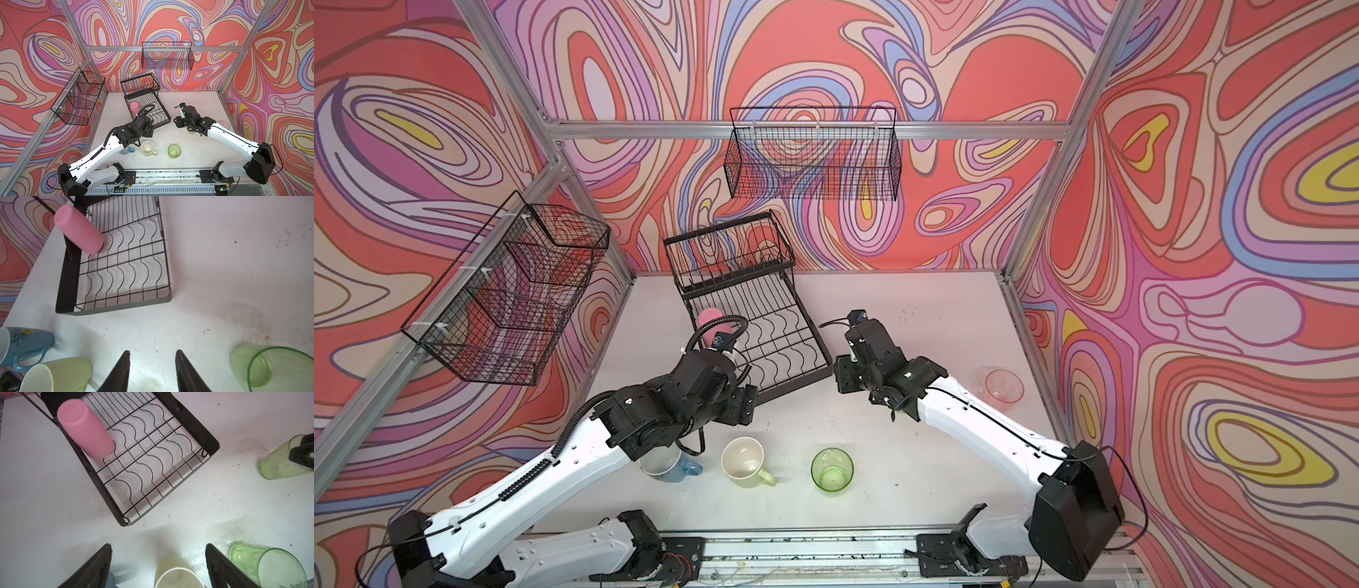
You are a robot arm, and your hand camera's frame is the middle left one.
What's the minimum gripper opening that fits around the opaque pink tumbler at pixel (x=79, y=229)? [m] ~0.071 m
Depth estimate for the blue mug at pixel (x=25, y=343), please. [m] ~0.268 m
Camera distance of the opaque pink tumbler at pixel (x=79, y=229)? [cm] ~28.2 cm
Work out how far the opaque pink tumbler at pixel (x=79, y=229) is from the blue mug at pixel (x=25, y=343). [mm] ~297 mm
